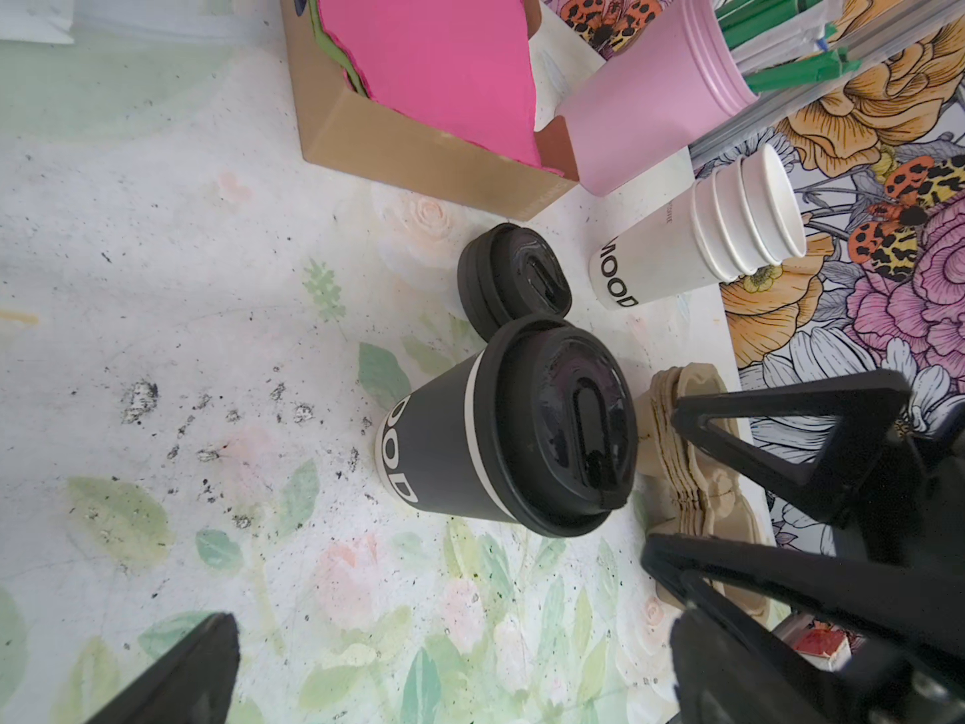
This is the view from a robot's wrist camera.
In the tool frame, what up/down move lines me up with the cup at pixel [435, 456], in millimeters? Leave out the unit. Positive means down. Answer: 23
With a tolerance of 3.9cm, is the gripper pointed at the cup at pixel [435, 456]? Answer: yep
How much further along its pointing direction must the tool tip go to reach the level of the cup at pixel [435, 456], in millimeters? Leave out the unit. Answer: 96
